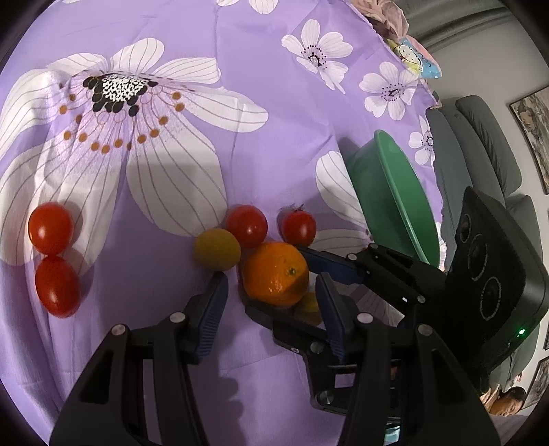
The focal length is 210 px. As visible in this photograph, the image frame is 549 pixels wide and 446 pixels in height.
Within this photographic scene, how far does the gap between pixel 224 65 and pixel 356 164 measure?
0.20 metres

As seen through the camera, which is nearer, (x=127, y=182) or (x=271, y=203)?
(x=127, y=182)

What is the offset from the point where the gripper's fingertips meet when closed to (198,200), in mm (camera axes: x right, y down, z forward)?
(-51, -51, 2)

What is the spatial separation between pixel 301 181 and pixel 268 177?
0.03 m

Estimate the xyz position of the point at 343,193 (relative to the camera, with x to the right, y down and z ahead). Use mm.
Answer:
(68, -31, 201)

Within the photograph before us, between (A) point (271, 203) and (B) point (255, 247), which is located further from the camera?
(A) point (271, 203)

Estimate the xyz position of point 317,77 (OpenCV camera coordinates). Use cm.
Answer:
(9.1, -31.3, 36.3)

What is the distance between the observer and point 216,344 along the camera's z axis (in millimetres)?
106

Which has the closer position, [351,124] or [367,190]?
[367,190]

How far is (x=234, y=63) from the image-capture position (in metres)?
0.20

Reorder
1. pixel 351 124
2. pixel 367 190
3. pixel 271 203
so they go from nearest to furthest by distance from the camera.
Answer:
pixel 271 203 → pixel 367 190 → pixel 351 124

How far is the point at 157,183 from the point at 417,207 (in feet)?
1.22

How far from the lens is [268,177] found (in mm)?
173

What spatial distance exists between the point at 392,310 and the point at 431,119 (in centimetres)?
90.7

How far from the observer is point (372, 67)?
46.8cm

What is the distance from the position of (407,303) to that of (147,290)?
0.532 ft

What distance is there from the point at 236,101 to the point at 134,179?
0.311 feet

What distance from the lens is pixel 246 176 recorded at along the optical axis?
0.16 metres

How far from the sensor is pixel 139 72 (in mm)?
113

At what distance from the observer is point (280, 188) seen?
0.18 m

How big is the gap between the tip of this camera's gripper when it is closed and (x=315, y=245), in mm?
66

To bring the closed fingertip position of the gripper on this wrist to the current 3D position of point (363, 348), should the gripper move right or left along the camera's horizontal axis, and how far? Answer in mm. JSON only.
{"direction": "right", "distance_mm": 32}

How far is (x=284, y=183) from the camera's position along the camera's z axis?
0.592ft

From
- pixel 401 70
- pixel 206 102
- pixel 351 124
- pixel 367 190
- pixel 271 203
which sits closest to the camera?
pixel 206 102

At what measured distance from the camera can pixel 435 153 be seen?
0.62 metres

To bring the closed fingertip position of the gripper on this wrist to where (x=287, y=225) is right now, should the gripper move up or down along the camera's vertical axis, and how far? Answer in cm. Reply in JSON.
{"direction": "up", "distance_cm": 3.4}

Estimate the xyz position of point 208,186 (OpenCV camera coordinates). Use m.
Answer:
(-0.047, -0.026, 0.140)
